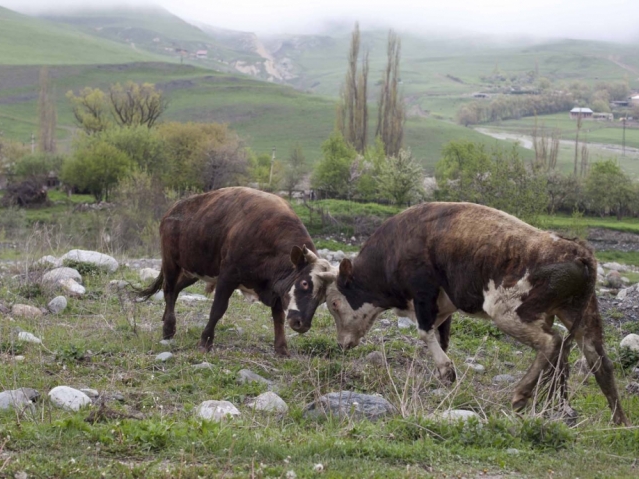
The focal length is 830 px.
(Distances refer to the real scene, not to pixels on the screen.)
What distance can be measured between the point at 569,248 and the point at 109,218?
36.3m

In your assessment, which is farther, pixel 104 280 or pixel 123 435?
pixel 104 280

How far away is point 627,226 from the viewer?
2371 inches

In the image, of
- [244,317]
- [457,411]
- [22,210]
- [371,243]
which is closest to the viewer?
[457,411]

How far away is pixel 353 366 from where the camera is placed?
1082cm

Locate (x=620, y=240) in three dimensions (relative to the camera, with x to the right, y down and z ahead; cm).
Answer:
(2041, 7, 5584)

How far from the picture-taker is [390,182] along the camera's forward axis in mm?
61282

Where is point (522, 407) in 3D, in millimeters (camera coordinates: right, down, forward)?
(2097, 1736, 8521)

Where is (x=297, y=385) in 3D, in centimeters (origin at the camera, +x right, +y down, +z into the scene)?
(-27, 176, 999)

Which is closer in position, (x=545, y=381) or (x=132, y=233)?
(x=545, y=381)

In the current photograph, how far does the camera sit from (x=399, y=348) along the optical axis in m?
12.4

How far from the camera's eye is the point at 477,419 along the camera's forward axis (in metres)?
7.49

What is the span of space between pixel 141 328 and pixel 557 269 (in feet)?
23.6

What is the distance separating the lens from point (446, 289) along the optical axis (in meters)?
9.81

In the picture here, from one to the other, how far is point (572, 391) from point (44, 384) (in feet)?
19.0

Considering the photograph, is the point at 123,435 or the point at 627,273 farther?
the point at 627,273

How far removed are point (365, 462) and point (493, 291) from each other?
3066 millimetres

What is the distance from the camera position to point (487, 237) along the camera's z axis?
9.16m

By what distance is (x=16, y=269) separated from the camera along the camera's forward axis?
726 inches

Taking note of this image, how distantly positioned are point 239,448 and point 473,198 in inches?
1448

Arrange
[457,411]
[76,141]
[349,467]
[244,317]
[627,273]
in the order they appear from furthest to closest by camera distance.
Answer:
[76,141] > [627,273] > [244,317] > [457,411] > [349,467]

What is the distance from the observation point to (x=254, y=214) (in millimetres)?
12295

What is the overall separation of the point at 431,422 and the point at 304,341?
17.1 ft
